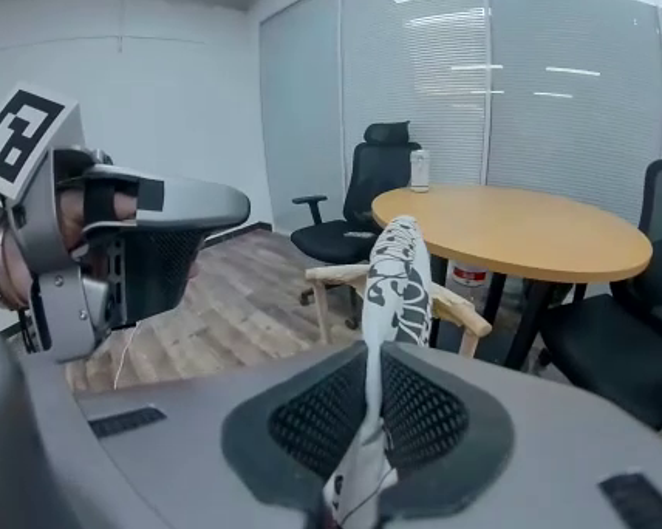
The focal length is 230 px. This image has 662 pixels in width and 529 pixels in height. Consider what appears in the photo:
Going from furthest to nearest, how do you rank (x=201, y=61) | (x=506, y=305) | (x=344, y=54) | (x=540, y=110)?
(x=201, y=61), (x=344, y=54), (x=506, y=305), (x=540, y=110)

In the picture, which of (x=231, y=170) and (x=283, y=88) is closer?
(x=283, y=88)

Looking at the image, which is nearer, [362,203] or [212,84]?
[362,203]

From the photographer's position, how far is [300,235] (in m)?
1.312

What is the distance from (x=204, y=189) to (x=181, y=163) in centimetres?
242.7

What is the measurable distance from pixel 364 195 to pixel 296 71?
1377mm

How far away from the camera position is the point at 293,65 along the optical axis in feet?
5.479

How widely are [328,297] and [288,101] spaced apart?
1.780 meters

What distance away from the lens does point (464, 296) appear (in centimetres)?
131.0

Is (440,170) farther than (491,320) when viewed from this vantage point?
Yes

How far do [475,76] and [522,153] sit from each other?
20.98 inches

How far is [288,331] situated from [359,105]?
1587mm

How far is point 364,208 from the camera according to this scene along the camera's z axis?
4.842ft

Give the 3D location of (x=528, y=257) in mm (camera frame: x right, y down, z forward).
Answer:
(360, -2, 336)

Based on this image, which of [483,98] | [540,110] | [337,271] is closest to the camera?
[337,271]

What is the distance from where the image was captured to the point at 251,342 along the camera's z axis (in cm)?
123.8

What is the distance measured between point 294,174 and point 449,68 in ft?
5.279

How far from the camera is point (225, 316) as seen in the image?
4.745 ft

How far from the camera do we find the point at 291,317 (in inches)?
55.11

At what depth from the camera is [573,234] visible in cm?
39.3

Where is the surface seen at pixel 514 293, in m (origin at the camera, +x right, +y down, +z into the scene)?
(1.220, 0.234, 1.284)

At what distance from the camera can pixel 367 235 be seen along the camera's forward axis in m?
1.266

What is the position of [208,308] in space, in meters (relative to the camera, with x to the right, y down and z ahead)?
(-0.816, 0.301, 1.521)
